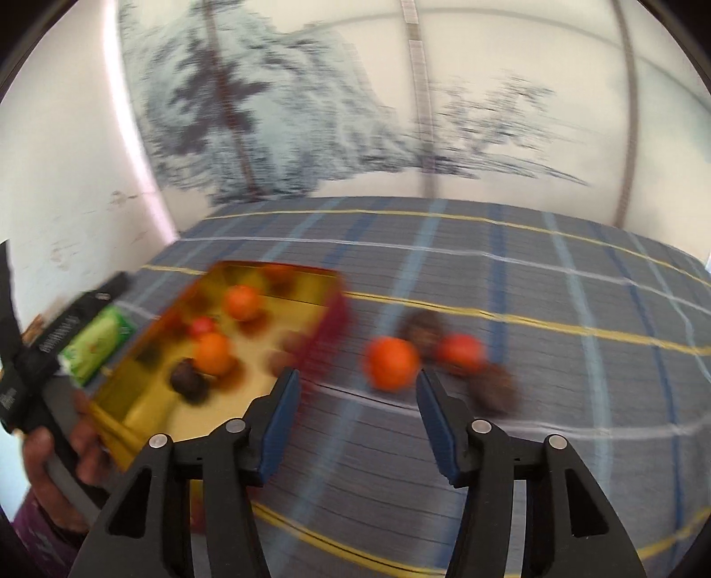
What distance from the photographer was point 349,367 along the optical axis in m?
0.221

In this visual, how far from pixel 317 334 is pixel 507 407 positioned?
14.2 centimetres

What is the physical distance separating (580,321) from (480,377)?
0.156 meters

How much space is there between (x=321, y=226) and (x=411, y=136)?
1.022 feet

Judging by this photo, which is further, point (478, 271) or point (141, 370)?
point (478, 271)

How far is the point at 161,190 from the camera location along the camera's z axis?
79.5 centimetres

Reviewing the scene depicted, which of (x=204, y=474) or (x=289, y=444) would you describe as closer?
(x=204, y=474)

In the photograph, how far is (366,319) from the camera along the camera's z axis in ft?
0.854

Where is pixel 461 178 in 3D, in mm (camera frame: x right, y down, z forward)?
(235, -276, 541)

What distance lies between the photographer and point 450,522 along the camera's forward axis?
0.381 ft

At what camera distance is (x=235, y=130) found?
588mm

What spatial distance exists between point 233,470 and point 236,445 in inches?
0.43

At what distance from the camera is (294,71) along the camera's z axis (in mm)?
457

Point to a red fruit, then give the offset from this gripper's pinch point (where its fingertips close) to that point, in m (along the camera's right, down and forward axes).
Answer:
(459, 354), offset (0.073, 0.001, 0.055)

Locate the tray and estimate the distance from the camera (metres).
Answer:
[329, 312], 0.208 metres

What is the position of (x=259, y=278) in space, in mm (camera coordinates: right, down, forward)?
(-107, -25, 289)

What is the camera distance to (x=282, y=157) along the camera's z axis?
626 mm

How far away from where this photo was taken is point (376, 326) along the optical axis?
9.91 inches

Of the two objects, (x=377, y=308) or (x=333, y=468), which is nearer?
(x=333, y=468)
